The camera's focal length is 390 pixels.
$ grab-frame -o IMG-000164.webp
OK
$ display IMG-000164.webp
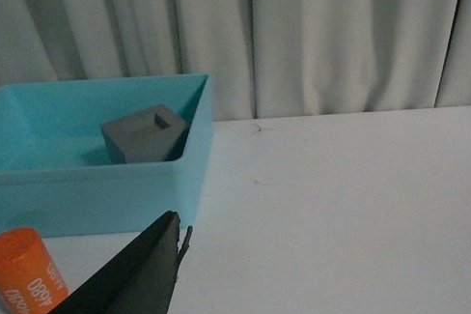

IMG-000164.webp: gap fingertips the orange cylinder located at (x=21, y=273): 13 in
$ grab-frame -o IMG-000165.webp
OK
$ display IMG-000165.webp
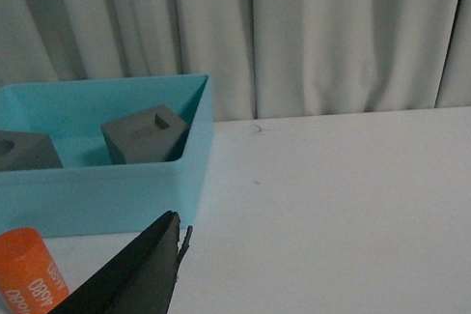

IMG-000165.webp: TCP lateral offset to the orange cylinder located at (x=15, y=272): Left 9 in
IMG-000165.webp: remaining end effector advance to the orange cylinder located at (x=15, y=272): 5 in
